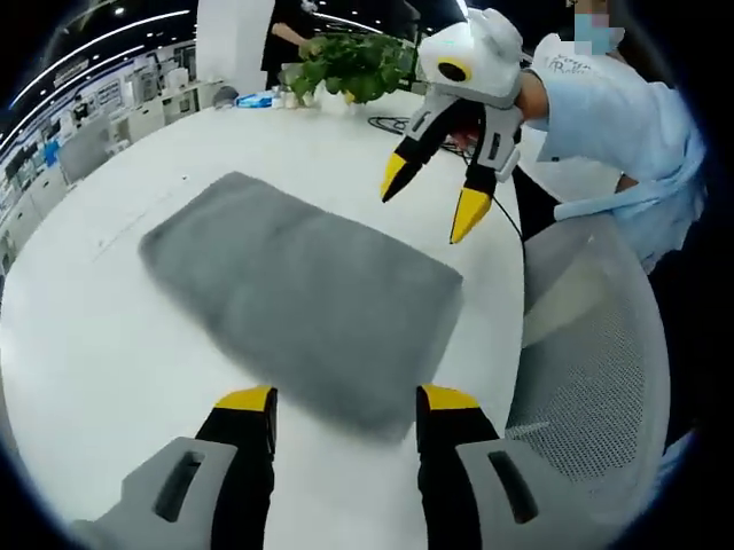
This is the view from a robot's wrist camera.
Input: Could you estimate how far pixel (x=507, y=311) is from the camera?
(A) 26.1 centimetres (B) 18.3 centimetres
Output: (A)
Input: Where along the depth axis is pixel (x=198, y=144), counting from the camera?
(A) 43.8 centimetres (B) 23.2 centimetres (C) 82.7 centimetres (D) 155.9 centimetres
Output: (A)
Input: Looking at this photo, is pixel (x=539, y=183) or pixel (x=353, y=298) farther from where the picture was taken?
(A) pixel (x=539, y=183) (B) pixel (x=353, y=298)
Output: (A)
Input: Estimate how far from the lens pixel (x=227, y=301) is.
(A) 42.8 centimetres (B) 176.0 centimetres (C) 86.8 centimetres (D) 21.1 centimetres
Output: (D)
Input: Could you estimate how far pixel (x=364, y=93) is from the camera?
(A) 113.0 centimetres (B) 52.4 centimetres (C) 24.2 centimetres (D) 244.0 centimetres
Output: (B)
